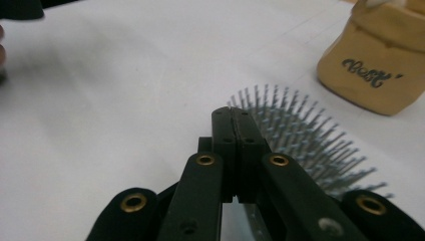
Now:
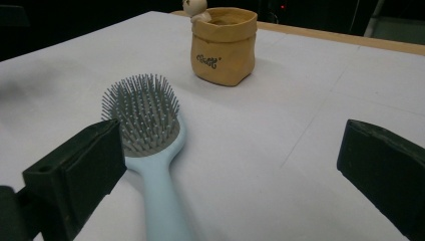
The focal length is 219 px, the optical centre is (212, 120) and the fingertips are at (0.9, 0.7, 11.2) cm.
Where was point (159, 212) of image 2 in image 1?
out of view
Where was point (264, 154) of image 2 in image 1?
out of view
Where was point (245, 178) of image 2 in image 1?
out of view
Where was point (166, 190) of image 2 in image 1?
out of view
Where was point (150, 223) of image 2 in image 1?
out of view
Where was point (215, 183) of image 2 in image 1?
out of view
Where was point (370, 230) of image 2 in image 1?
out of view
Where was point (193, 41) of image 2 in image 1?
[348, 35]
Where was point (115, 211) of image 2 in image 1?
out of view
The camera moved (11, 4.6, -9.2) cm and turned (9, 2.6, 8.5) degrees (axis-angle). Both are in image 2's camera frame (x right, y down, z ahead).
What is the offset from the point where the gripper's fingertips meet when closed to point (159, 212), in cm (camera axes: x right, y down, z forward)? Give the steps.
Same point in image 1: out of view, so can't triangulate
Depth by eye ≈ 14.5 cm
Right of the camera = (x − centre x) × depth / focal length = (159 − 212) × 14.5 / 219 = -3.5 cm
Down from the camera = (y − centre y) × depth / focal length = (212 − 120) × 14.5 / 219 = 6.1 cm
From the fingertips = (right, down, depth) − fingertips = (-3.5, 6.1, 14.5) − (0.9, 0.7, 11.2) = (-4.4, 5.4, 3.3) cm
Would closing now pinch that exact spot? no
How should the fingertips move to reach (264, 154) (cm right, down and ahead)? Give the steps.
Same point in image 1: out of view, so can't triangulate
Depth by eye ≈ 19.2 cm
Right of the camera = (x − centre x) × depth / focal length = (264 − 212) × 19.2 / 219 = 4.6 cm
Down from the camera = (y − centre y) × depth / focal length = (154 − 120) × 19.2 / 219 = 3.0 cm
From the fingertips = (right, down, depth) − fingertips = (4.6, 3.0, 19.2) − (0.9, 0.7, 11.2) = (3.7, 2.3, 8.0) cm
Would closing now pinch that exact spot? no
